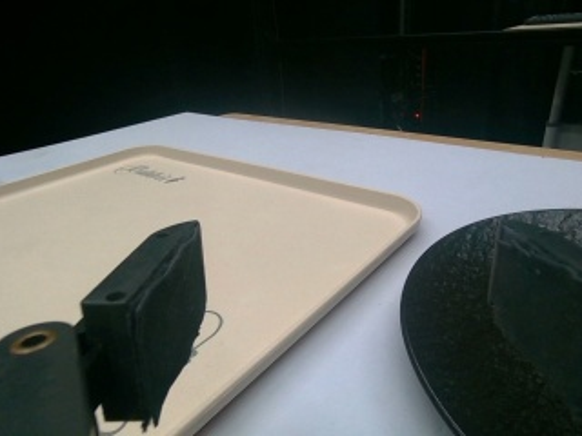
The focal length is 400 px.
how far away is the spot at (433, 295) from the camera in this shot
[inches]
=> I'd say 7.0 inches.
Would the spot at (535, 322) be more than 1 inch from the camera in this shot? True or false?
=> true
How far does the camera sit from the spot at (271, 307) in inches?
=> Approximately 8.1 inches.
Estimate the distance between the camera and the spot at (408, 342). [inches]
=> It's 5.8 inches away.
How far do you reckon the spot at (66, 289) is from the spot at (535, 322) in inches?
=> 9.8 inches
